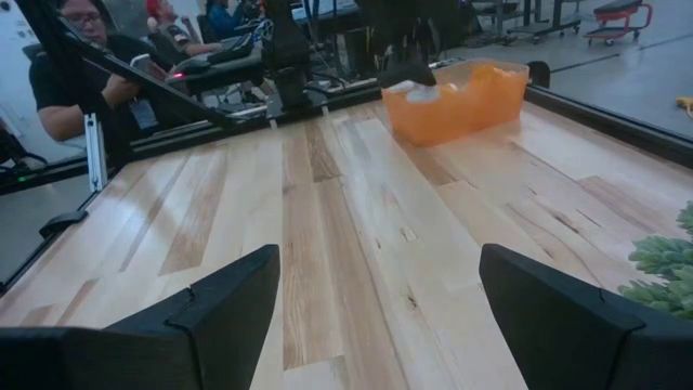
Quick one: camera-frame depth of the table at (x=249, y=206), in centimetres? approximately 45.0 cm
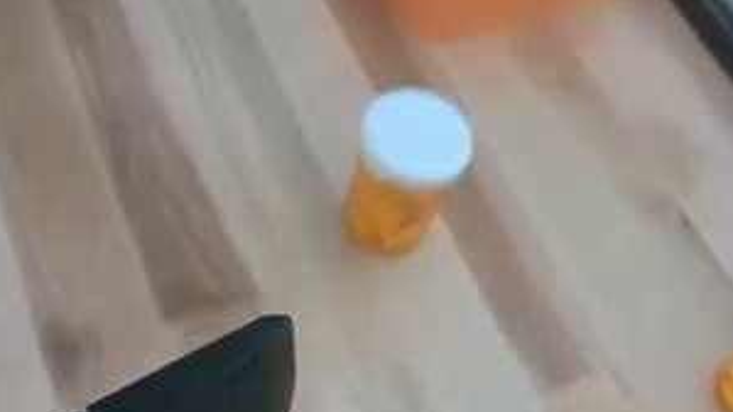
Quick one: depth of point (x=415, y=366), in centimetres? approximately 33.4 cm
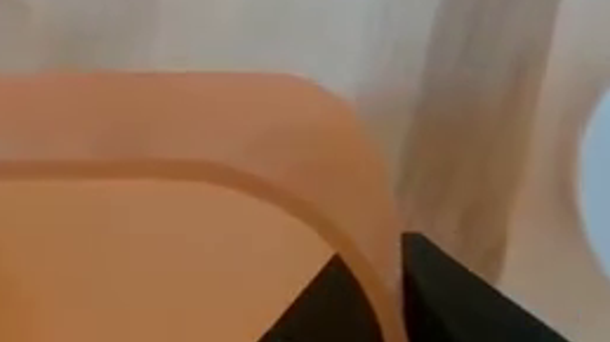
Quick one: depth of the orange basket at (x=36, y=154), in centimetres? approximately 14.8 cm
